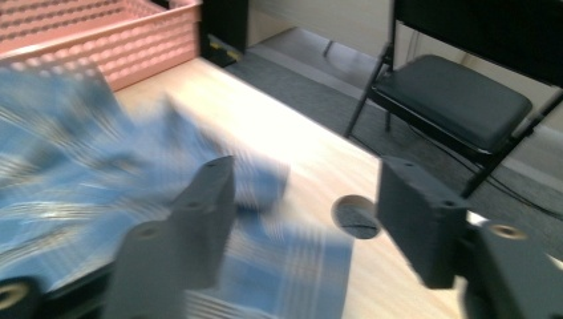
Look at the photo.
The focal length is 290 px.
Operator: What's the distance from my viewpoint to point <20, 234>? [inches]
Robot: 9 in
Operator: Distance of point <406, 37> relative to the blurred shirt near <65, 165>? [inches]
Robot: 53 in
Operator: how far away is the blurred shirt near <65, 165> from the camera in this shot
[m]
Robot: 0.29 m
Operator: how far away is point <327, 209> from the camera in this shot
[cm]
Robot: 28 cm
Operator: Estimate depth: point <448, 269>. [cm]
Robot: 7 cm
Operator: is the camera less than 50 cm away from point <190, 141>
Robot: Yes
